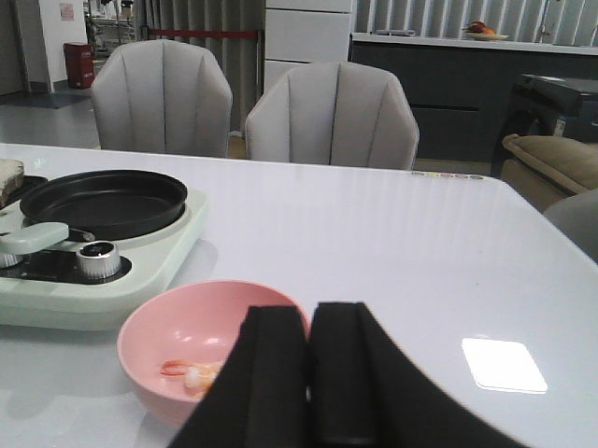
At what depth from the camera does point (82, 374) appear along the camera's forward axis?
0.360m

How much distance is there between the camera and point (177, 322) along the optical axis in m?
0.363

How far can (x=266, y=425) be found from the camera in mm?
72

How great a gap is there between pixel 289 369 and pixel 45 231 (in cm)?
34.6

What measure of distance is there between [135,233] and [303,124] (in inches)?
37.30

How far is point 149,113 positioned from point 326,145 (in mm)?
764

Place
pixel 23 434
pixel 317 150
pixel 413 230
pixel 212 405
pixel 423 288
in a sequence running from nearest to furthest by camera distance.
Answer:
pixel 212 405 → pixel 23 434 → pixel 423 288 → pixel 413 230 → pixel 317 150

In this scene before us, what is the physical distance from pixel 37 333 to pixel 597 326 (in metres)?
0.525

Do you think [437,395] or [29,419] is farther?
[29,419]

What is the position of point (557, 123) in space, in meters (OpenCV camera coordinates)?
(0.950, -0.327, 1.690)

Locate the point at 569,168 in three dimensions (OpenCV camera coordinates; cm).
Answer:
(77.8, -12.8, 132.4)

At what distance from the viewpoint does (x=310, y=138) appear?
134.3 cm

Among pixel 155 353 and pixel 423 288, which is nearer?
pixel 155 353

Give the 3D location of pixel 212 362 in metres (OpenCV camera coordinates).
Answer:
(-0.066, 0.118, 0.364)

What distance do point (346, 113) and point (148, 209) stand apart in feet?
2.976

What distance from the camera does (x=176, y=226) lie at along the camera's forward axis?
1.534ft

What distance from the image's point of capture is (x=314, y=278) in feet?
1.687

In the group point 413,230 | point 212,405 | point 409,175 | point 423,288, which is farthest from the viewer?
point 409,175

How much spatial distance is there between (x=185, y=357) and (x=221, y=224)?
289mm

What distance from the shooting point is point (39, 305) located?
0.358 m

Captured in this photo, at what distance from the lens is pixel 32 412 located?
0.325 meters

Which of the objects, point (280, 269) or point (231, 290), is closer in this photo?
point (231, 290)

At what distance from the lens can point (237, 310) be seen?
0.380 meters
